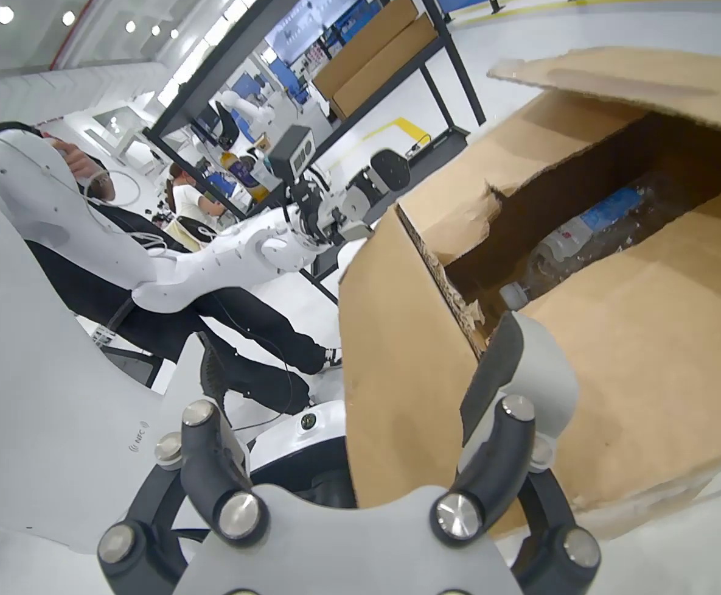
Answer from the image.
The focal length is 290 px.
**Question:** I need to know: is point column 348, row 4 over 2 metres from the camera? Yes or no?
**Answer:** yes

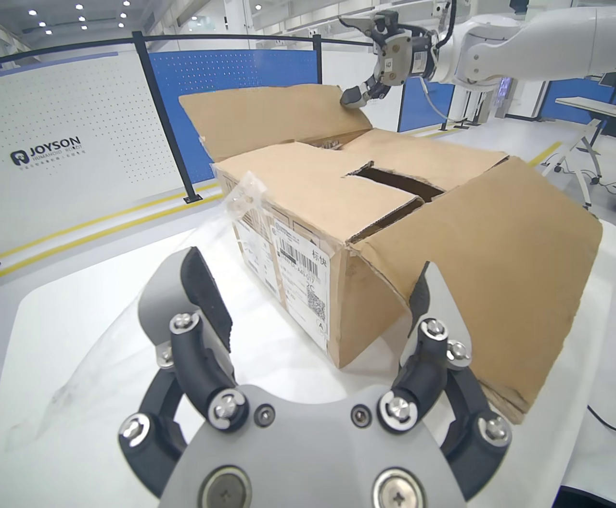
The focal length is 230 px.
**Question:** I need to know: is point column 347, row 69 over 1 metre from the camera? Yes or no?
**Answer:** yes

